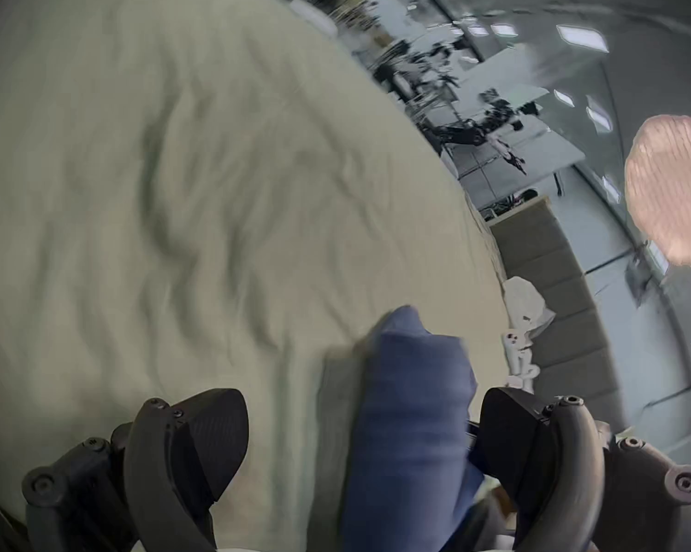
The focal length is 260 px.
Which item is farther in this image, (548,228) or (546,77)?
(546,77)

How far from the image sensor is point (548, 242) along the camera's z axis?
95.1 centimetres

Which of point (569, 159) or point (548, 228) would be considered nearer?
point (548, 228)

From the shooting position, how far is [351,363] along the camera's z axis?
198 mm

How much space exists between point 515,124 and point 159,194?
2933 millimetres

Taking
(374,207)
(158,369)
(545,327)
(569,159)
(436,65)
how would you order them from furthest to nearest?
(436,65)
(569,159)
(545,327)
(374,207)
(158,369)

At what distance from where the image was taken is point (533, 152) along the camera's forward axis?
8.105 feet

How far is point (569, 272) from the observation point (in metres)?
0.819

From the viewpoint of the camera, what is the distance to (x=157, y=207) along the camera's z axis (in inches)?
5.17

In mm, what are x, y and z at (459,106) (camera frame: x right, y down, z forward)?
(1904, -2922, 3554)

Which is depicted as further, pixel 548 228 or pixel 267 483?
pixel 548 228

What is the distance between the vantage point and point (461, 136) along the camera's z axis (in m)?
2.345

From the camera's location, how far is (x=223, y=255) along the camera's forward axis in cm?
15.6

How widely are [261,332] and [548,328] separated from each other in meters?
1.075

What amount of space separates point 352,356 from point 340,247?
0.102m

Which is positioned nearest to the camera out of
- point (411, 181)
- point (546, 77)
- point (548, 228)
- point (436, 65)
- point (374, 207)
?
point (374, 207)

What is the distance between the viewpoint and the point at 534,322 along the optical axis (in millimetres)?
770

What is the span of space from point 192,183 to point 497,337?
65.4 cm

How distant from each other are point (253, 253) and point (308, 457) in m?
0.139

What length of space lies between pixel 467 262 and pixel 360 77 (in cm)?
63.1

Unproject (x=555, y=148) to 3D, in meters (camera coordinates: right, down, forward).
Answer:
(2.489, -1.533, 2.190)

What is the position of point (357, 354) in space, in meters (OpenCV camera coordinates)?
(0.009, 0.064, 0.206)

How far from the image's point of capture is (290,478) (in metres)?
0.121
